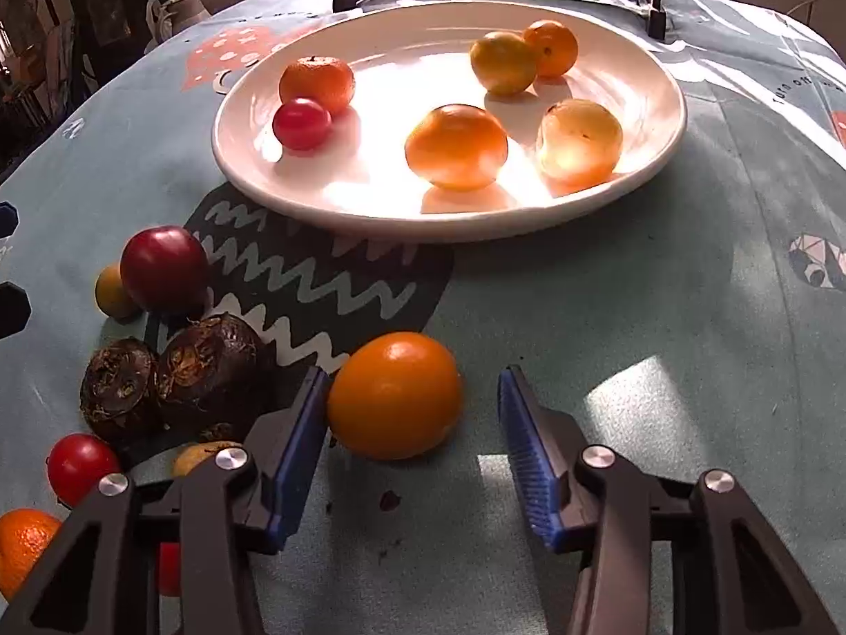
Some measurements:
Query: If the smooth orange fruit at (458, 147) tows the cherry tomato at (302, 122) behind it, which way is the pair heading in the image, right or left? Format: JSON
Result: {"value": "right"}
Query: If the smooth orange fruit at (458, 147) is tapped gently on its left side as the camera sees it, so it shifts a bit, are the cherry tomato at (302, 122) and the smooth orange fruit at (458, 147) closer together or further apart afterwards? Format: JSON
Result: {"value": "further apart"}
